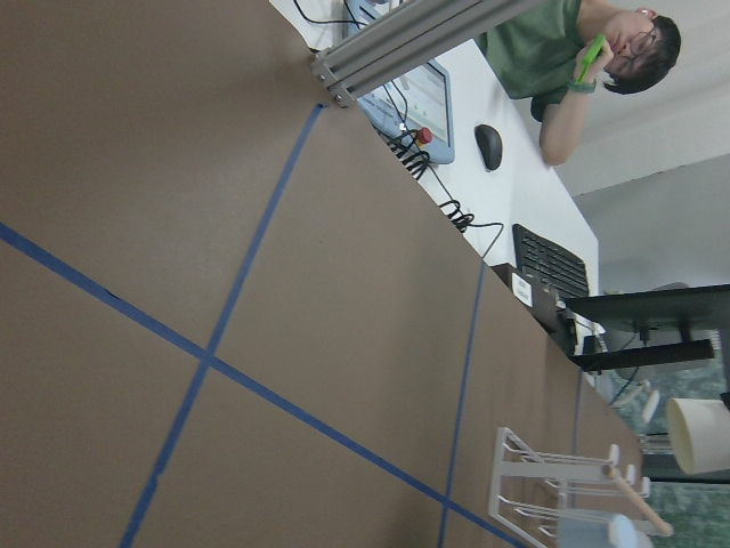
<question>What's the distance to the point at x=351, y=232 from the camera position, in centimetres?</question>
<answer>65.0 centimetres</answer>
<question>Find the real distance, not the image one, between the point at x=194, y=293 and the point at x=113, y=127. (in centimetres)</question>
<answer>15.4 centimetres</answer>
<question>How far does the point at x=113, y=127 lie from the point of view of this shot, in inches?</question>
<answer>17.4 inches</answer>
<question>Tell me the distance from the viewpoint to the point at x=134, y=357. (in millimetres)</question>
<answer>418 millimetres</answer>
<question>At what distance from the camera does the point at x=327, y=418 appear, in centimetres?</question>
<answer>56.2 centimetres</answer>
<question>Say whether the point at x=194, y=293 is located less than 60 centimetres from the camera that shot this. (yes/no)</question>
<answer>yes</answer>
